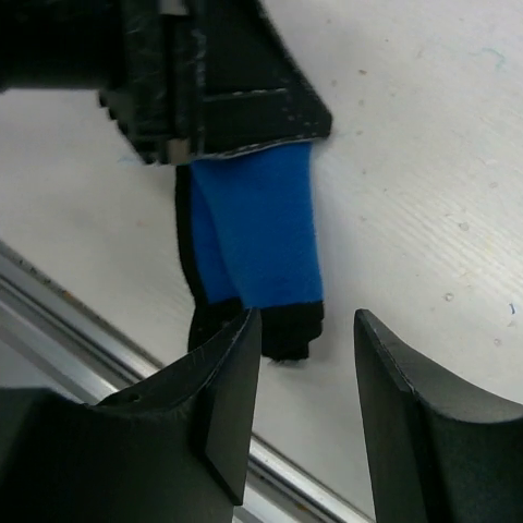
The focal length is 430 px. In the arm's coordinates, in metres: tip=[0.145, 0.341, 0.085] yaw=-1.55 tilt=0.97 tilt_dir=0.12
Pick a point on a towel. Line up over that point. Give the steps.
Towel: pixel (244, 215)
Going straight down, the gripper lands at: (322, 316)
Gap right in the picture ≈ -0.035 m
Gap up in the picture ≈ 0.046 m
Picture right, in the arm's axes = (cos(yaw), sin(yaw)) = (cos(-1.55), sin(-1.55)) = (0.021, -1.000)
Picture up, in the arm's axes = (-sin(yaw), cos(yaw)) = (1.000, 0.021)
Move = gap right · picture right + gap up · picture up = -0.035 · (0.021, -1.000) + 0.046 · (1.000, 0.021) = (0.045, 0.036) m
Goal = tip + move = (0.145, 0.341) + (0.045, 0.036) = (0.190, 0.377) m
Length of the move = √(0.045² + 0.036²) = 0.058 m
Lined up to begin with (within 0.02 m)? 0.058 ≥ 0.02, so no
